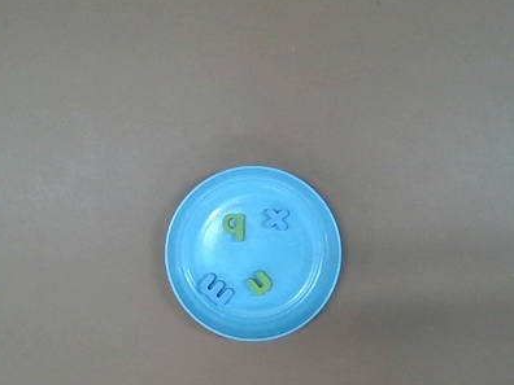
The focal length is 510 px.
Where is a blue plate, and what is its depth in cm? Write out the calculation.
Pixel: (255, 253)
Endpoints: (165, 254), (342, 254)
Span in pixels = 342 - 165 = 177 px
Physical span ~ 20.1 cm
Depth = focal length * physical span / span in pixels = 510 * 20.1 / 177 = 57.9 cm
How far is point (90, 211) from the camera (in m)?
0.591
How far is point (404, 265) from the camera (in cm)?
59.9
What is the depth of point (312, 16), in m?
0.578
